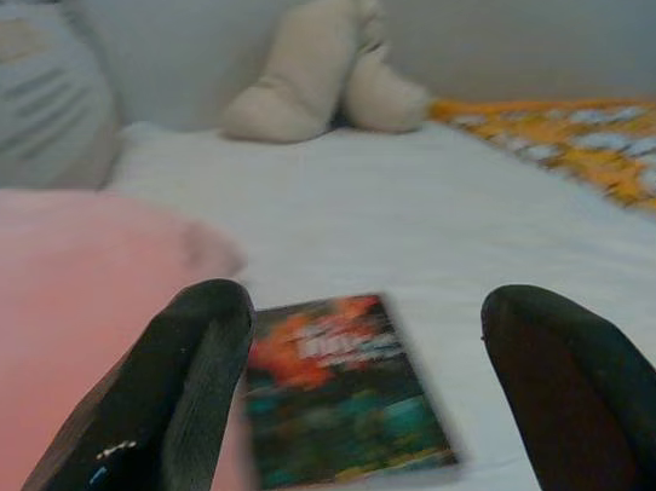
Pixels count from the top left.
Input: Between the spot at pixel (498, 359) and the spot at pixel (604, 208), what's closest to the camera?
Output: The closer one is the spot at pixel (498, 359).
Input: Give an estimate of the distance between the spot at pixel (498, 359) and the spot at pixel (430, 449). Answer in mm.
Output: Around 253 millimeters.
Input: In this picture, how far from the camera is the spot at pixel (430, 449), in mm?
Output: About 327 millimeters from the camera.
